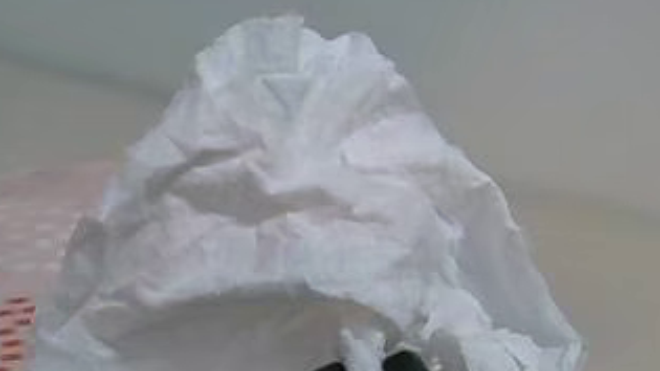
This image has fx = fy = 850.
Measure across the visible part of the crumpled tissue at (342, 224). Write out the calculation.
True span ≈ 7.0 cm
Edge pixels: (66, 250), (511, 209)
Apparent span = √((511 - 66)² + (250 - 209)²) = 447 px
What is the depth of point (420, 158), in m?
0.131
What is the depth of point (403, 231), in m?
0.121
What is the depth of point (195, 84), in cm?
13.2
